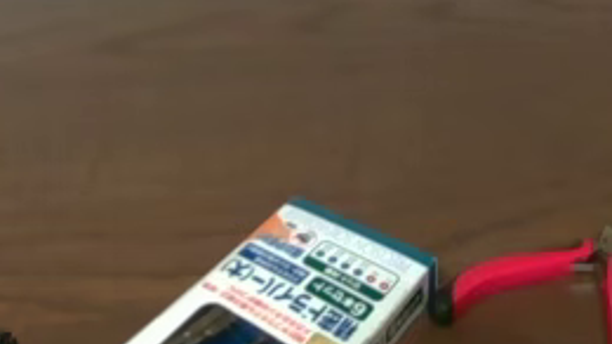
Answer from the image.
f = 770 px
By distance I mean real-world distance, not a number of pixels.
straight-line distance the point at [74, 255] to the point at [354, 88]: 18.8 centimetres
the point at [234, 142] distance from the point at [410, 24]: 16.8 centimetres
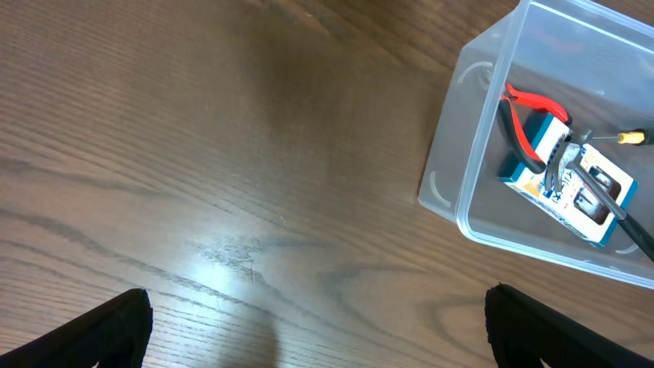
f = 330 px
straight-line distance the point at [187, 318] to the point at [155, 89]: 20.2 centimetres
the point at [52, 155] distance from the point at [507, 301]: 33.0 centimetres
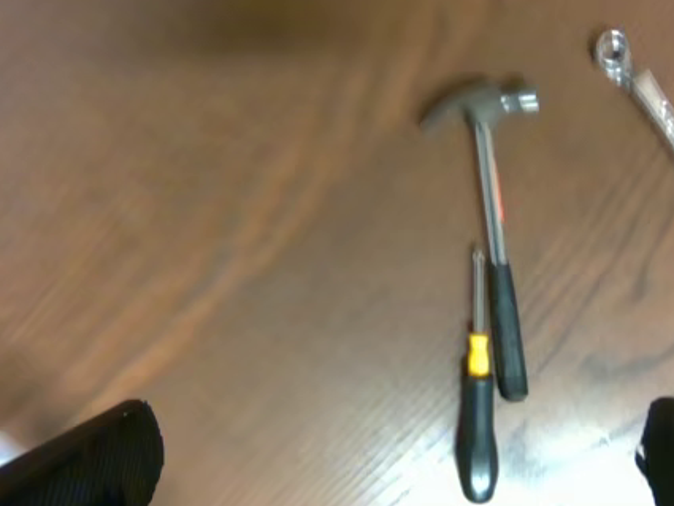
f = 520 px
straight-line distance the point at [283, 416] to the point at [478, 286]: 14.0 centimetres
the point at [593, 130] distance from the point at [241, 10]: 21.4 centimetres
